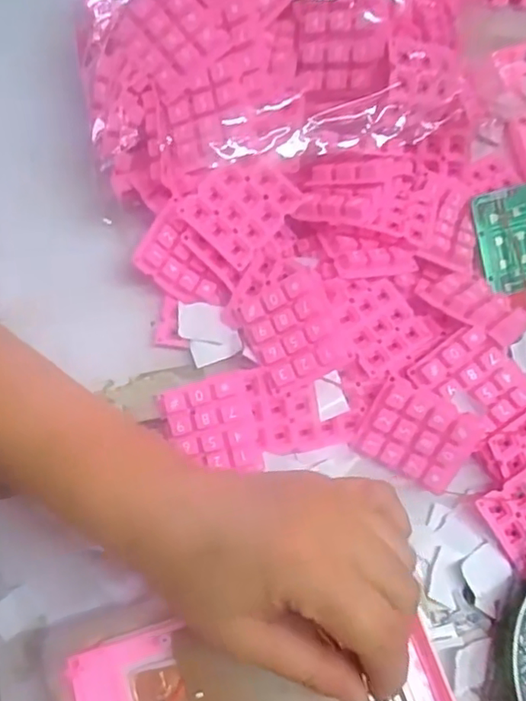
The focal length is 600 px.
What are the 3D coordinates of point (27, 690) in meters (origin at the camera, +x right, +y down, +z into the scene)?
(-0.120, 0.173, 0.282)

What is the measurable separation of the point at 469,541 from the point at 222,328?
0.608 feet

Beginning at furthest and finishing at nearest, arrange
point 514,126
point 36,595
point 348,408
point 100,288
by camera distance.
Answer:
point 514,126
point 100,288
point 348,408
point 36,595

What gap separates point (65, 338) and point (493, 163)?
0.317 metres

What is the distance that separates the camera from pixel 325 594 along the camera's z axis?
8.00 inches

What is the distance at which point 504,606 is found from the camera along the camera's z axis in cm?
32.3

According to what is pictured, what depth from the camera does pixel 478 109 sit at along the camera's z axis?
392mm

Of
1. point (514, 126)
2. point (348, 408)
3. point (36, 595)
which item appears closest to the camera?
point (36, 595)

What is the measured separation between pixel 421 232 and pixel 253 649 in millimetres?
253

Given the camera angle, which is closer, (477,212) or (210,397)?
(210,397)

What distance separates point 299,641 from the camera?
223 mm

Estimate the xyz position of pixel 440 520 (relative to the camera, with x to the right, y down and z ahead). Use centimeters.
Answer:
(10.0, 9.7, 34.4)

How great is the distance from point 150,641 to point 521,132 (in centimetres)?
42.2

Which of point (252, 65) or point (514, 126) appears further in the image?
point (514, 126)

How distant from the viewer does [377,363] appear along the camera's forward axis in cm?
35.5

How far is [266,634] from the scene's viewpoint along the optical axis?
221mm

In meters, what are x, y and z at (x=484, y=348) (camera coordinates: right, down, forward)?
(0.125, 0.000, 0.358)

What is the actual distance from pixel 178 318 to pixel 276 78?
0.499ft

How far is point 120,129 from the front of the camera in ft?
1.203

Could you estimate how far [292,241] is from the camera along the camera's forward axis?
393mm

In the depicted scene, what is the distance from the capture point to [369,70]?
383mm
